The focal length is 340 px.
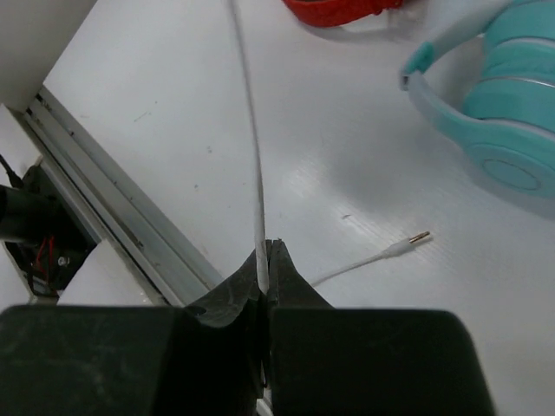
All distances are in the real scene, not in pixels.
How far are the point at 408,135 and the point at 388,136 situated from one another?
0.016 m

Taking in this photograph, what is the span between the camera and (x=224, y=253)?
312 mm

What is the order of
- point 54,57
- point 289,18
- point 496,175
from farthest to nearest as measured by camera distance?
point 54,57
point 289,18
point 496,175

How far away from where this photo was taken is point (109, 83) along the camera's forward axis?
1.517 feet

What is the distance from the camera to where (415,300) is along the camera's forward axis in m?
0.234

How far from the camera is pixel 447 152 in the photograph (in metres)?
0.250

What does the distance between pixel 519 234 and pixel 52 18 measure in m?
0.712

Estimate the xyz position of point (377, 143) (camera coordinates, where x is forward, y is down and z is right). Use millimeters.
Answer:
(275, -50, 75)

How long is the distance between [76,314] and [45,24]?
2.326ft

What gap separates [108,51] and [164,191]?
0.268 metres

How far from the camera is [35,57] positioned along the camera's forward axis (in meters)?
0.566

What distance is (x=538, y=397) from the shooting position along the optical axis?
7.63 inches

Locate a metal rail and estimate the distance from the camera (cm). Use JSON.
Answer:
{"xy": [112, 217], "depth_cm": 39.5}

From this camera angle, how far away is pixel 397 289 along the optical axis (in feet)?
0.790

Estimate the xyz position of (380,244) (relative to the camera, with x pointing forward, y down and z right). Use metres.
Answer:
(0.254, 0.029, 0.071)

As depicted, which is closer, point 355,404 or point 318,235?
point 355,404

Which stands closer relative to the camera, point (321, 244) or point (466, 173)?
point (466, 173)

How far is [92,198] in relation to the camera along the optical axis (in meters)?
0.422
